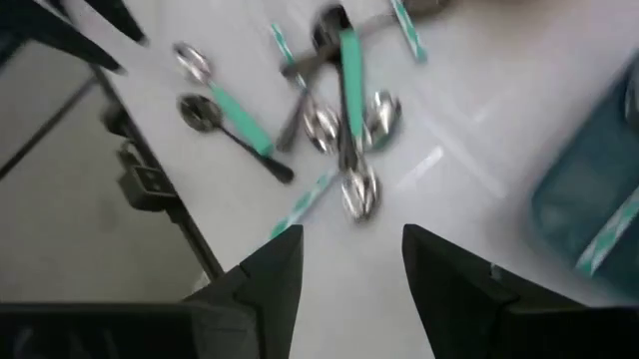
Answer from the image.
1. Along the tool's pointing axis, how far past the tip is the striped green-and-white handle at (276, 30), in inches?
12.4 inches forward.
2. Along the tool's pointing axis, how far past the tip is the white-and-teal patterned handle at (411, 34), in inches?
10.0 inches forward.
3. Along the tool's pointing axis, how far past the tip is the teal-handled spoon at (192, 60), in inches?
13.5 inches forward.
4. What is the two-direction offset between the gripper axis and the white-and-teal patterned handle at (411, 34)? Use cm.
The alignment correction needed for the white-and-teal patterned handle at (411, 34) in the gripper frame is 7.9 centimeters right and 8.0 centimeters up.
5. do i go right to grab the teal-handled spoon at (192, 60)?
No
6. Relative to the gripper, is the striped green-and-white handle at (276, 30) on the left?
Yes
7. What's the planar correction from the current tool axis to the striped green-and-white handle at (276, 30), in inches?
Aligning the claw with the striped green-and-white handle at (276, 30) in the gripper's own frame takes 2.5 inches left and 3.5 inches up.
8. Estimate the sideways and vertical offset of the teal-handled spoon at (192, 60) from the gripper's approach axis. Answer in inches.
The alignment correction needed for the teal-handled spoon at (192, 60) in the end effector's frame is 6.9 inches left and 2.2 inches up.
